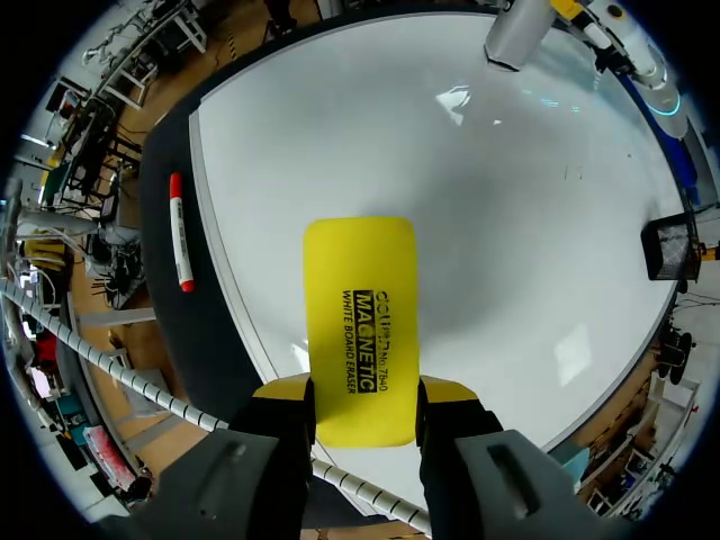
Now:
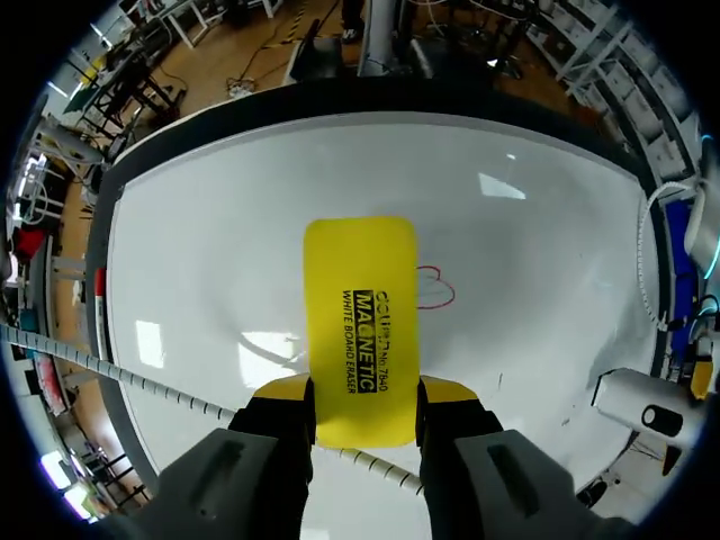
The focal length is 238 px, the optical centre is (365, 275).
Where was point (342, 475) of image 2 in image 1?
[552, 192]
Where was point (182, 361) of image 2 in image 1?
[361, 141]
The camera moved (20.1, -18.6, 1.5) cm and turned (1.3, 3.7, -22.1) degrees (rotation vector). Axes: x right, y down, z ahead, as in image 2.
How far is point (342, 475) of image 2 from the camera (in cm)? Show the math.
Same point in image 1: (552, 192)
Lens distortion: too large to triangulate
Estimated depth: about 15.8 cm
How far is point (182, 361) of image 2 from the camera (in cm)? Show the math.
Same point in image 1: (361, 141)
Lens distortion: too large to triangulate
Estimated depth: about 16.5 cm
